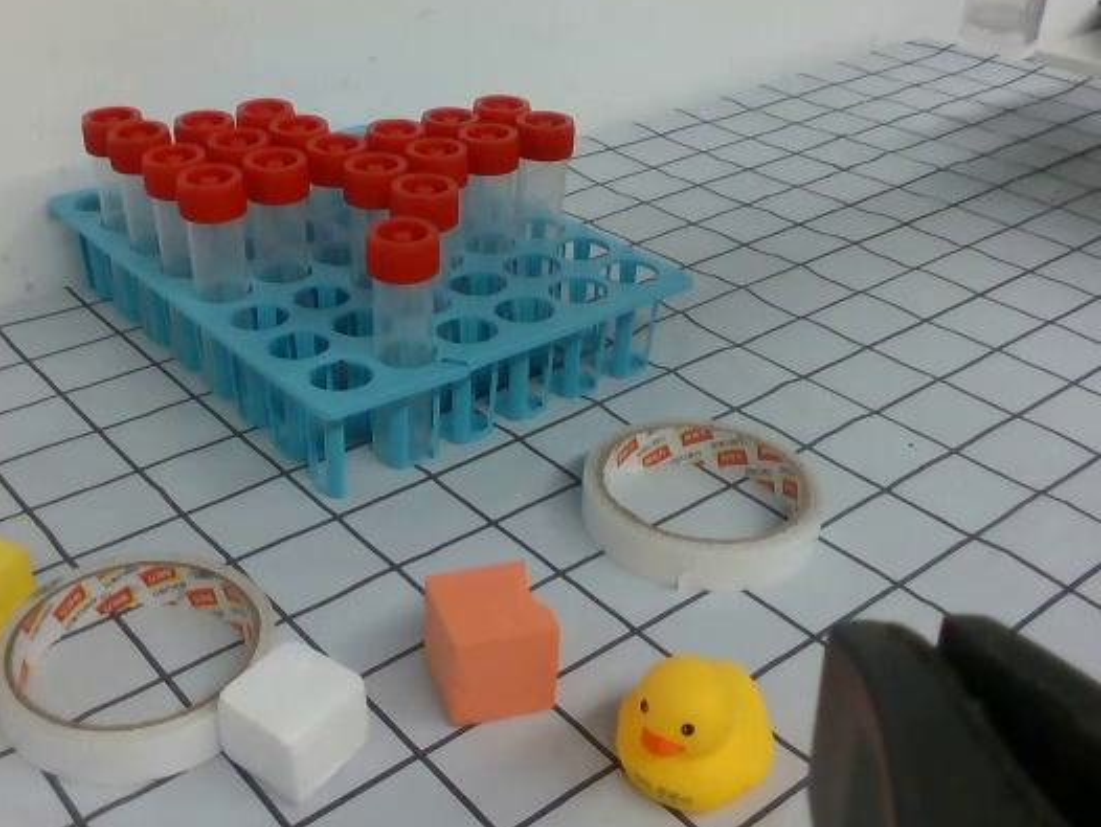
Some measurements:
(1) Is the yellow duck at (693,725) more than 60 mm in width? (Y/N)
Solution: N.
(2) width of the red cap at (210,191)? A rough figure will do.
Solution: 28 mm.
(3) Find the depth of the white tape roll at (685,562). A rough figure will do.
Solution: 478 mm.
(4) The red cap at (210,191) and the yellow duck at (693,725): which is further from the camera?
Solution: The red cap.
